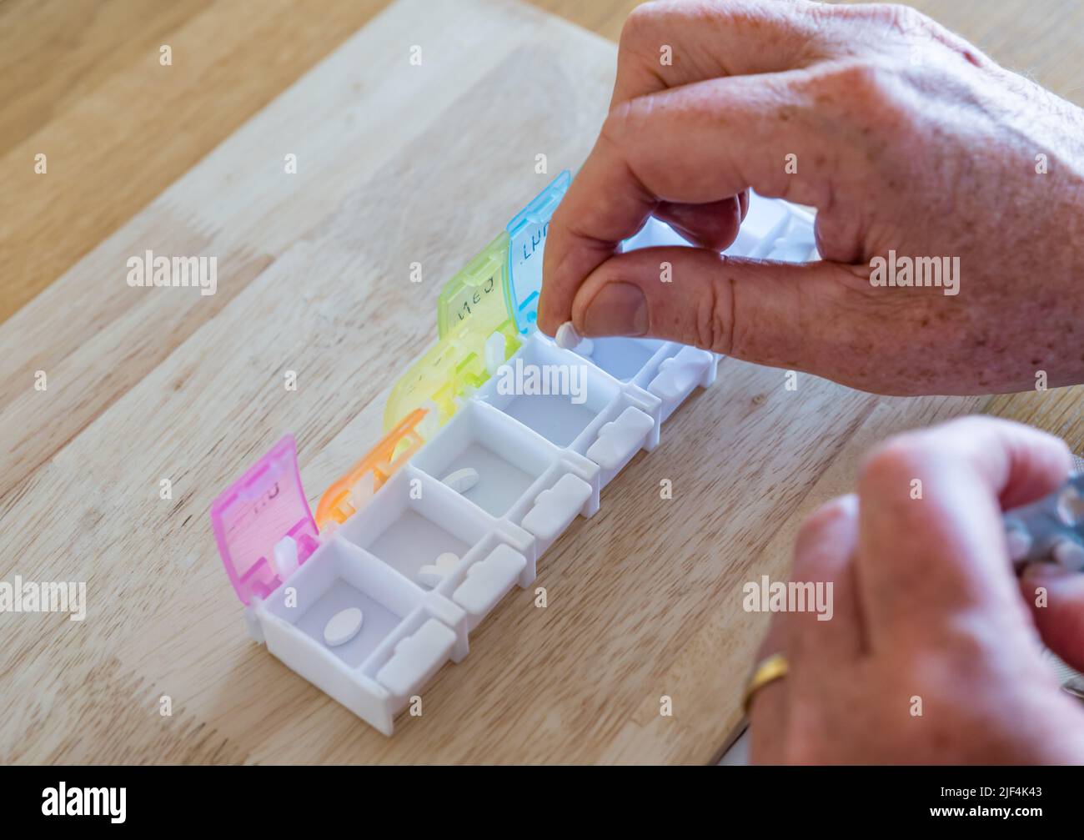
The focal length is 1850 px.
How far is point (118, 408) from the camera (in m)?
0.328
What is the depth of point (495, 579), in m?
0.297
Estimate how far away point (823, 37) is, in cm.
30.1
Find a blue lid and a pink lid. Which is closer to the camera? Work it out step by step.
Blue lid: pixel (531, 252), depth ≈ 32.8 cm
Pink lid: pixel (263, 521), depth ≈ 29.2 cm
Depths: 29.2 < 32.8
Answer: pink lid
